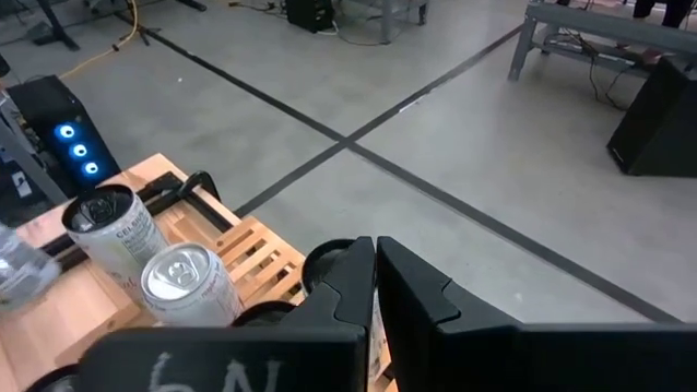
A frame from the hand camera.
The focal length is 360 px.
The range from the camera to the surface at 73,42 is 3.4 metres.
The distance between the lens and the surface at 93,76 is 3.0 metres.
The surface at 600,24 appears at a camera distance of 2.1 metres.
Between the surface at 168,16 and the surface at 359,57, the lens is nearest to the surface at 359,57.
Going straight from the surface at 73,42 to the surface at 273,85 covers 2.3 metres.
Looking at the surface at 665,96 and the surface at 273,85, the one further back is the surface at 273,85.
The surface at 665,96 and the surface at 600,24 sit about 0.7 metres from each other.
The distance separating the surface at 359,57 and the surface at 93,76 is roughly 2.3 metres.
